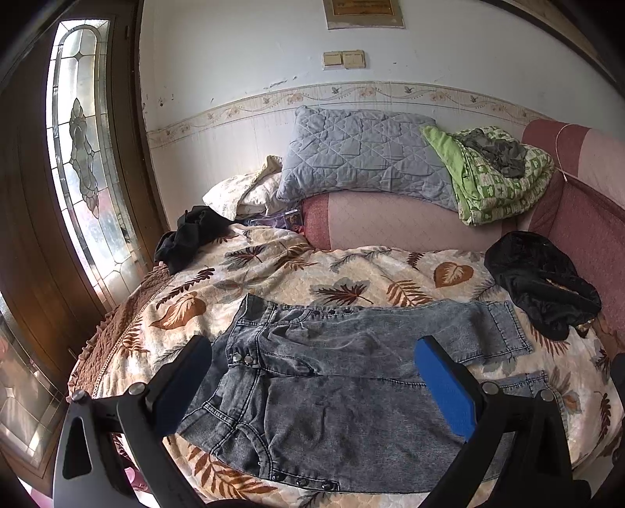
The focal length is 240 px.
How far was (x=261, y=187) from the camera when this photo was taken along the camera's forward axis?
80.2cm

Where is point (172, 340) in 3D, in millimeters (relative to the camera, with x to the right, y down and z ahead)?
(-310, 159, 454)

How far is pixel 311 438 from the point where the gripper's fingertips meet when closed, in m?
0.231

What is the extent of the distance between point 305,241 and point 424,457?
70.5 cm

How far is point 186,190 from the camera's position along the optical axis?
3.704 ft

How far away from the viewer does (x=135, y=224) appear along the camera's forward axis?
3.151 ft

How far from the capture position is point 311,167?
708 mm

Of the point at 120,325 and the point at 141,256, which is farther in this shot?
the point at 141,256

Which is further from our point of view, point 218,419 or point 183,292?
point 183,292

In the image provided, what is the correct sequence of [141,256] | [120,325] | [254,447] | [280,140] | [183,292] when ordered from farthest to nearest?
1. [141,256]
2. [280,140]
3. [183,292]
4. [120,325]
5. [254,447]

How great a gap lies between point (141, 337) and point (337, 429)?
0.482 metres

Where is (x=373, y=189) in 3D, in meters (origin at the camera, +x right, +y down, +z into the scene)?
(0.196, -0.251, 0.714)

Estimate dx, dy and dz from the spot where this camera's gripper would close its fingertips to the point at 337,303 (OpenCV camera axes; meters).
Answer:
(0.059, 0.044, 0.407)

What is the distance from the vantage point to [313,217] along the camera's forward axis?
2.589ft

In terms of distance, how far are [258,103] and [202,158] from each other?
0.397 m

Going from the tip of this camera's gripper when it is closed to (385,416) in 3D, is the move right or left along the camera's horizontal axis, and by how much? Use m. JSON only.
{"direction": "right", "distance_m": 0.105}

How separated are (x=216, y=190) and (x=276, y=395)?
0.780 m

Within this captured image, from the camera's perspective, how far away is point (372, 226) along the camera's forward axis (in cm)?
74.2

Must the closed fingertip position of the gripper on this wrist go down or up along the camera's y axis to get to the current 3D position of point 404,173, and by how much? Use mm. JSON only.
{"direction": "up", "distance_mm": 322}

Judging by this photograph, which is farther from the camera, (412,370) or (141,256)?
(141,256)

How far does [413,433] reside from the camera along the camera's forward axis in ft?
0.812

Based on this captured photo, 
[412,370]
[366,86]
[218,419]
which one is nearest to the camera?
[218,419]

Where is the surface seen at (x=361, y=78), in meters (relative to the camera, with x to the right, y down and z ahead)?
(0.201, -0.763, 0.723)

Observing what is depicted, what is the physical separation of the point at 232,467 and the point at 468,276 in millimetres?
679

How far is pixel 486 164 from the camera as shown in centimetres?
54.0

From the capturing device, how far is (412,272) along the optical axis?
60.4 cm

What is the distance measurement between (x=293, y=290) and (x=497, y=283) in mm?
539
